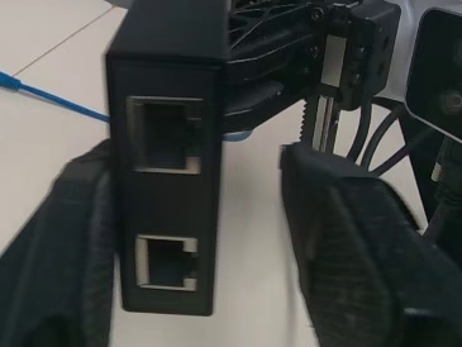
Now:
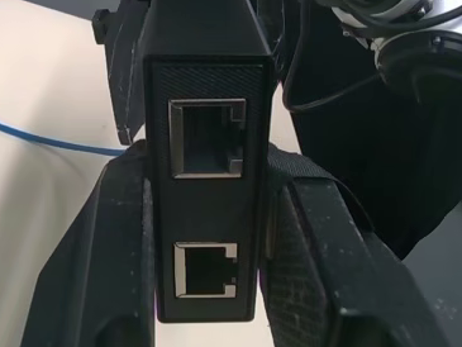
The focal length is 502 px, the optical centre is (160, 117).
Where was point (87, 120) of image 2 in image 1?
hidden
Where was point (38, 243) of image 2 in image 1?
hidden
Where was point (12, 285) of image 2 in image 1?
hidden
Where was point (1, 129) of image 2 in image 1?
hidden
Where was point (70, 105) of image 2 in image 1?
hidden
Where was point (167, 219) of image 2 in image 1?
on the gripper
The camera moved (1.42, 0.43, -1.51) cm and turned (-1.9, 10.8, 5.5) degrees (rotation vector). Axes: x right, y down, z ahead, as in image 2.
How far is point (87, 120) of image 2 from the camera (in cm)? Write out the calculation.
Same point in image 1: hidden, so can't triangulate
Depth ≈ 44.3 cm
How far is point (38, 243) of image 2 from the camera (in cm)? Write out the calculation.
Same point in image 1: hidden, so can't triangulate
Depth ≈ 31.3 cm
